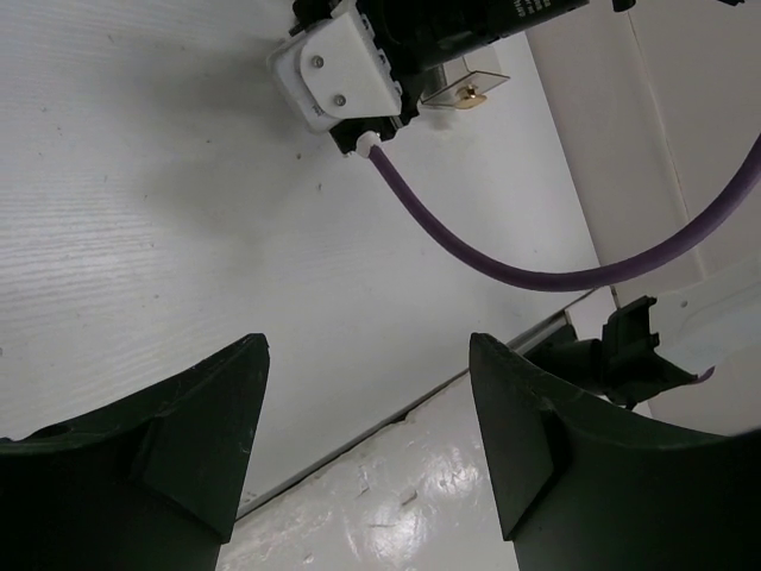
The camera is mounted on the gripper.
**Question:** The gold knob, left or right of the fingertips, and how much?
A. right 9.5 centimetres B. left 9.5 centimetres
**Answer:** A.

**Question:** How much more must the gripper move forward for its fingers to be level with the gold knob?
A. 72.8 centimetres B. 37.4 centimetres
**Answer:** B.

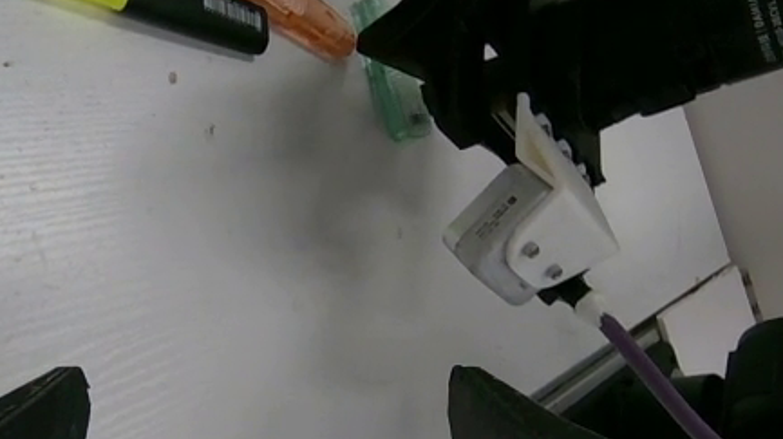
**Question:** The barcode label, left or right of the fingertips, and how much?
A. left 2.6 centimetres B. right 2.6 centimetres
**Answer:** A.

**Question:** How much more must the gripper move forward for its fingers to be level with the barcode label?
A. 5.2 centimetres B. 21.4 centimetres C. 10.5 centimetres
**Answer:** B.

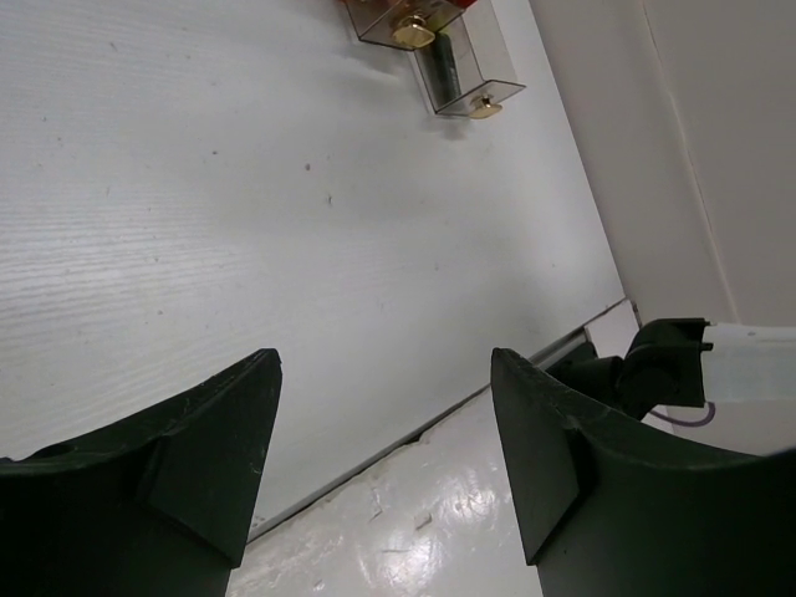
**Question:** The gold knob @ (411, 34), left or right of the fingertips, and how much?
**Answer:** Right 1.6 centimetres

**Question:** How much more must the gripper move forward for its fingers to be level with the gold knob @ (411, 34)?
A. 36.6 centimetres B. 21.1 centimetres
**Answer:** A.

